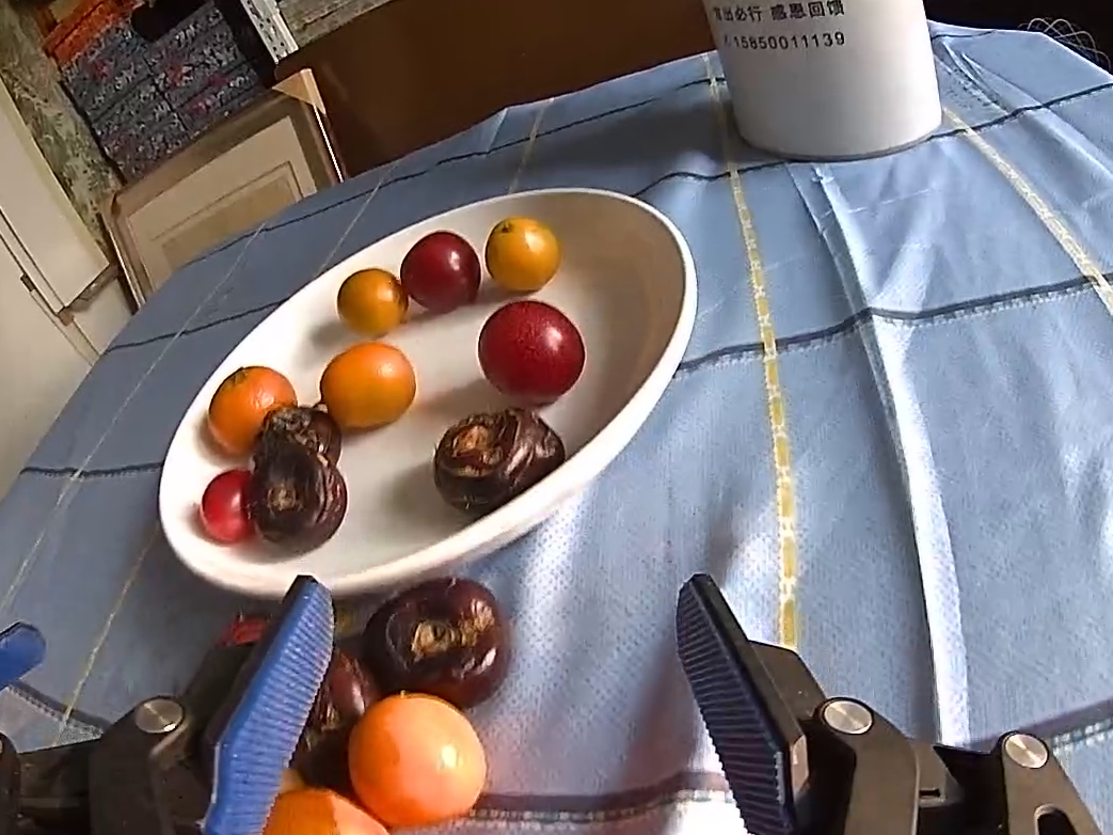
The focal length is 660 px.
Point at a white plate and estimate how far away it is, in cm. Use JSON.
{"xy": [623, 281], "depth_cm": 28.6}
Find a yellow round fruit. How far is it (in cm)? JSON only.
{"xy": [523, 252], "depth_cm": 30.4}
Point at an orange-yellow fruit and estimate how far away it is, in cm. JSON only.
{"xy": [416, 758], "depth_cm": 14.5}
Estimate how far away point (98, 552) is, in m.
0.33
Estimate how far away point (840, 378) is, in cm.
21.3
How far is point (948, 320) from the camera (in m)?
0.21
